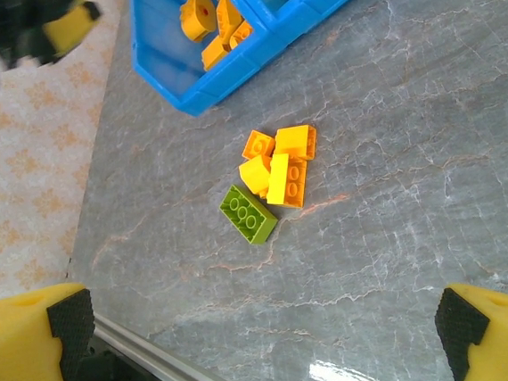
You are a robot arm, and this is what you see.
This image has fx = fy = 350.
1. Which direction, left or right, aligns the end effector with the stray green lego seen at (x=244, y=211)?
Left, judging by the image.
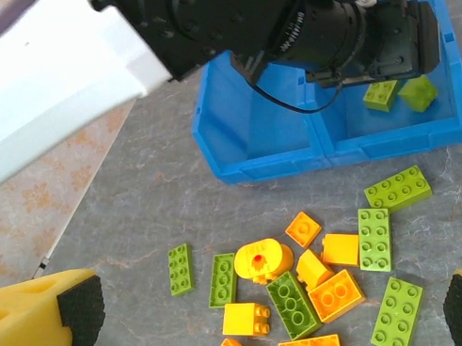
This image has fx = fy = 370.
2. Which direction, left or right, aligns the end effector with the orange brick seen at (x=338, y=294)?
Right, judging by the image.
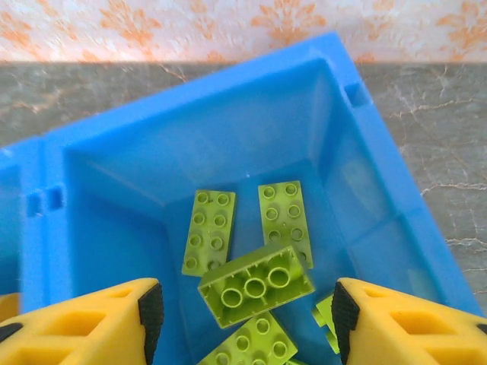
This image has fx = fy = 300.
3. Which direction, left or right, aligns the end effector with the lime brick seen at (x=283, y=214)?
Right, judging by the image.
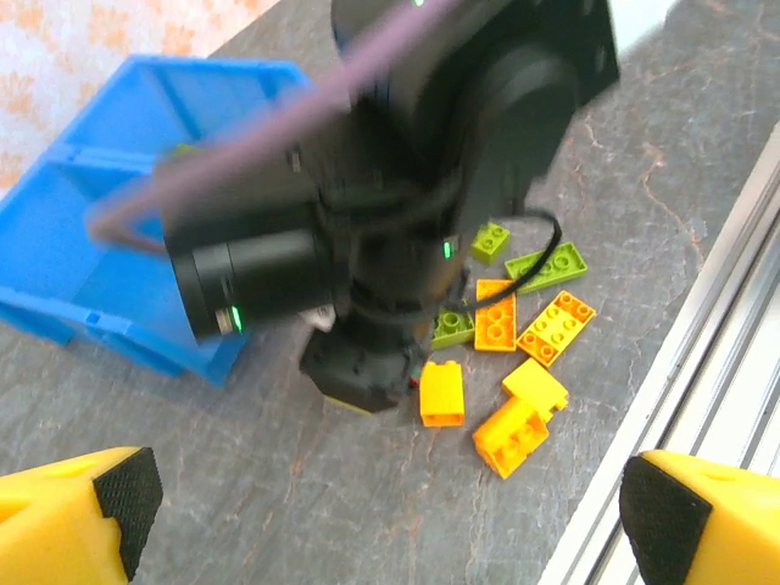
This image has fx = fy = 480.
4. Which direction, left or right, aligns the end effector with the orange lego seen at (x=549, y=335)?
Right, judging by the image.
